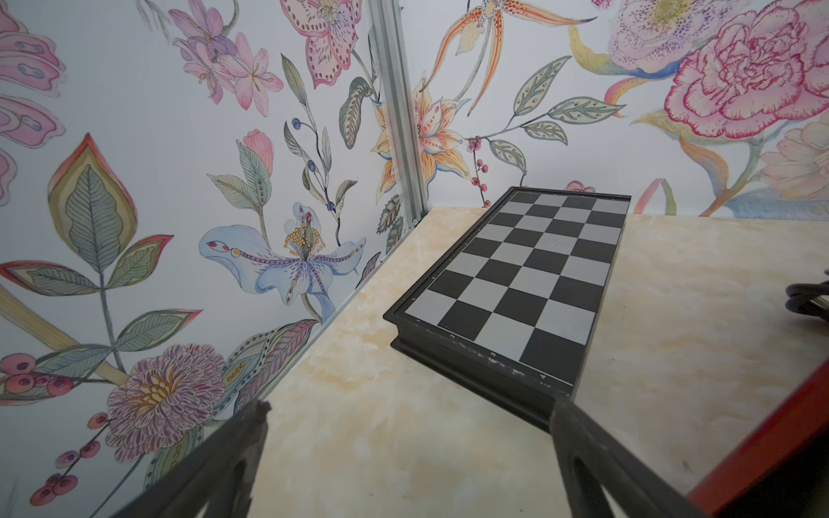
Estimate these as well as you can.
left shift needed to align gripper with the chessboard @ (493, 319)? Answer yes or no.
No
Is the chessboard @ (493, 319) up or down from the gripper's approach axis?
Shift down.
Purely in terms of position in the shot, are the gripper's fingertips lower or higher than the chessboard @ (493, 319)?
In the shot, the gripper's fingertips appear lower than the chessboard @ (493, 319).
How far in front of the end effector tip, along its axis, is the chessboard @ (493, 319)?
About 132mm along the axis.
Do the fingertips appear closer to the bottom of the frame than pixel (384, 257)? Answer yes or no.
Yes.
